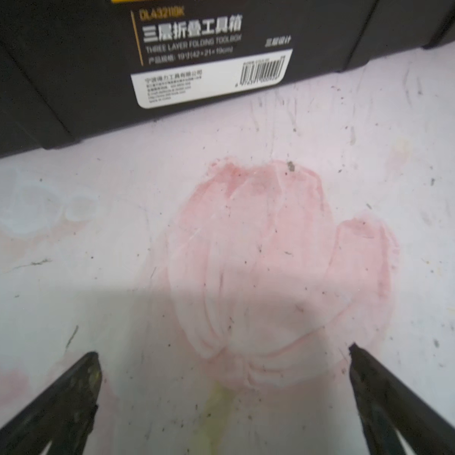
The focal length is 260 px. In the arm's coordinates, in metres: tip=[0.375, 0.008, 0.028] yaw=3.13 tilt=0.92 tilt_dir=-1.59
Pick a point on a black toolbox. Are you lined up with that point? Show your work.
Black toolbox: at (24, 58)
Where the gripper would land if it went straight down: (226, 365)
Gap right in the image ≈ -0.077 m
Gap up in the image ≈ 0.100 m
Image right, in the arm's axes = (cos(yaw), sin(yaw)) = (cos(3.13), sin(3.13)) = (-1.000, 0.012)
Image up, in the arm's axes = (-sin(yaw), cos(yaw)) = (-0.012, -1.000)
Move = gap right · image right + gap up · image up = -0.077 · (-1.000, 0.012) + 0.100 · (-0.012, -1.000) = (0.076, -0.101) m
Goal = tip + move = (0.375, 0.008) + (0.076, -0.101) = (0.451, -0.093) m
Distance to move = √(0.076² + (-0.101)²) = 0.126 m
Lined up (within 0.02 m)? 0.126 ≥ 0.02, so no
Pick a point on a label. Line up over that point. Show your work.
Label: at (214, 74)
Where the gripper would land if it went straight down: (226, 365)
Gap right in the image ≈ -0.005 m
Gap up in the image ≈ 0.123 m
Image right, in the arm's axes = (cos(yaw), sin(yaw)) = (cos(3.13), sin(3.13)) = (-1.000, 0.012)
Image up, in the arm's axes = (-sin(yaw), cos(yaw)) = (-0.012, -1.000)
Move = gap right · image right + gap up · image up = -0.005 · (-1.000, 0.012) + 0.123 · (-0.012, -1.000) = (0.004, -0.123) m
Goal = tip + move = (0.375, 0.008) + (0.004, -0.123) = (0.379, -0.115) m
Distance to move = √(0.004² + (-0.123)²) = 0.123 m
Lined up to begin with (within 0.02 m)? 0.123 ≥ 0.02, so no
